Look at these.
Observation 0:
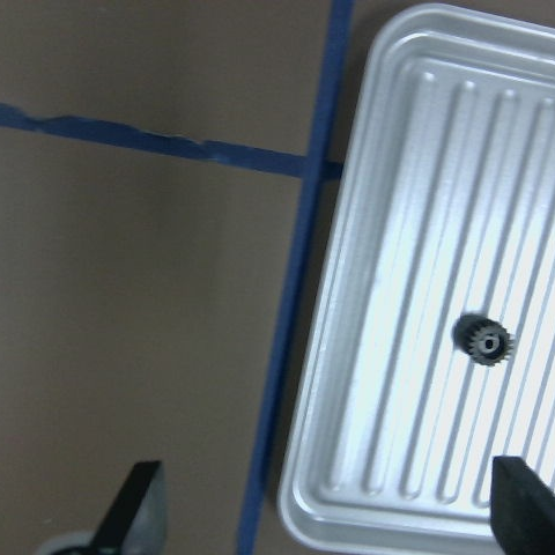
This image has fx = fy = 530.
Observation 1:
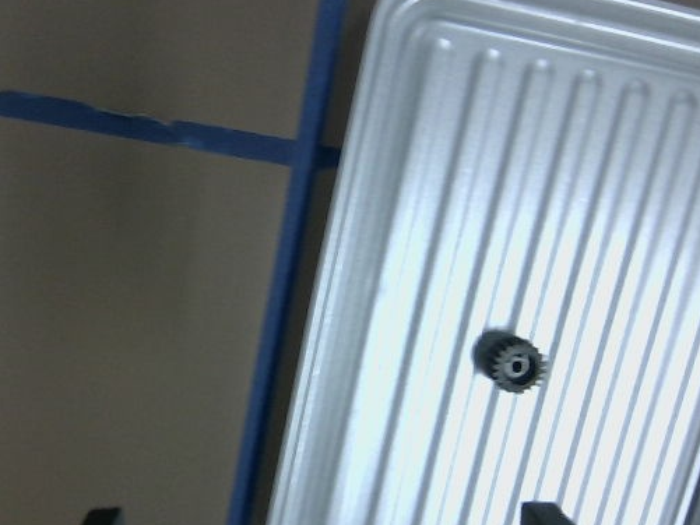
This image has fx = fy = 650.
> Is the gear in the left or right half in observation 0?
right
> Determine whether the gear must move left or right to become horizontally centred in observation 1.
left
